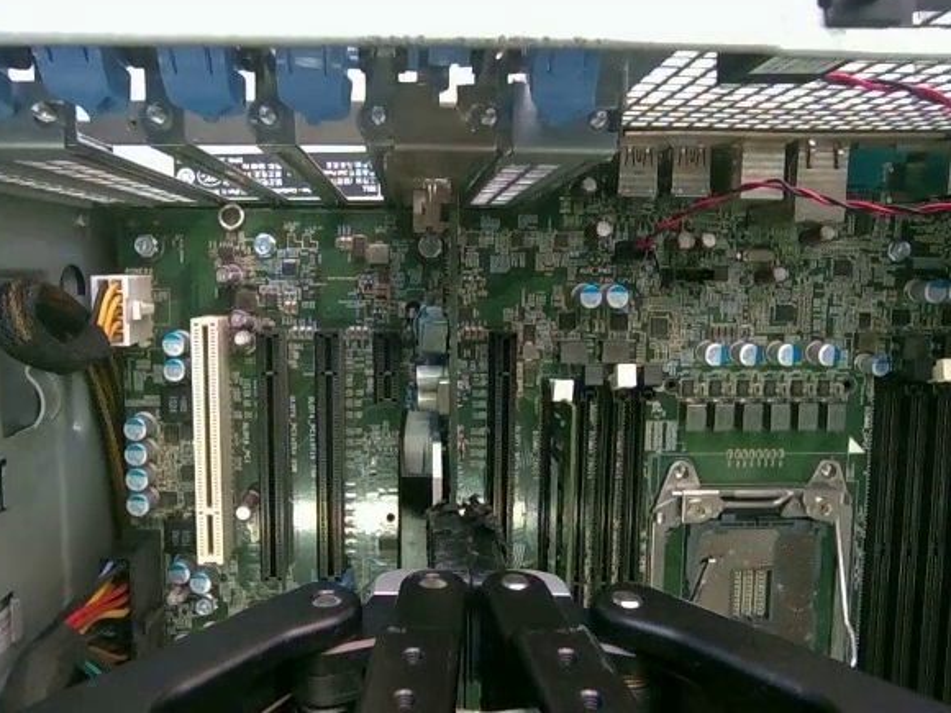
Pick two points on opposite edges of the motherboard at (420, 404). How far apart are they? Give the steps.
Physical span: about 27.3 cm
Edges: (126, 393), (873, 422)
Span in pixels = sqrt((873 - 126)^2 + (422 - 393)^2) = 748 px
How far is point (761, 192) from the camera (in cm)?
20.1
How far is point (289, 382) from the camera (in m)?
0.23
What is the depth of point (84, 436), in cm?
21.9
